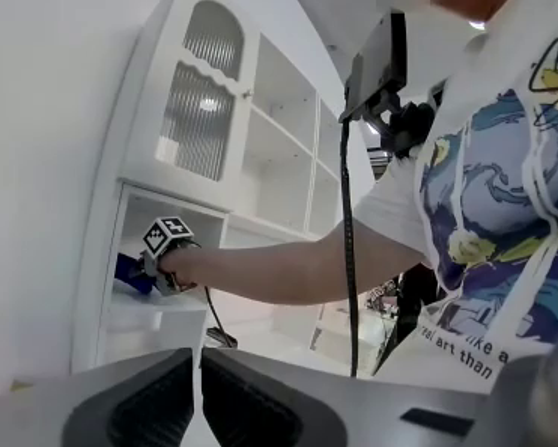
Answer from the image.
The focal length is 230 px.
- Which of these two is further from the camera: the spot at (256,303), the shelf located at (157,306)? Reply in plain English.
- The spot at (256,303), it's more distant.
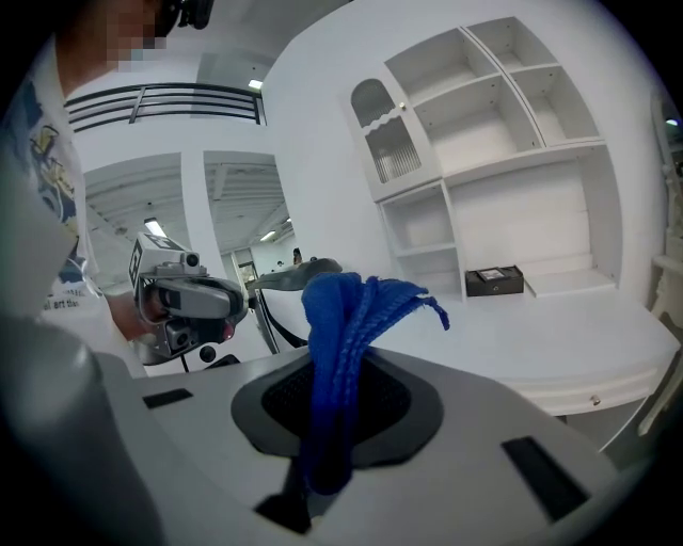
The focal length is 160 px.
- Which of these two is further from the camera: the cloth located at (348,320), the spot at (271,183)? Reply in plain English.
- The spot at (271,183), it's more distant.
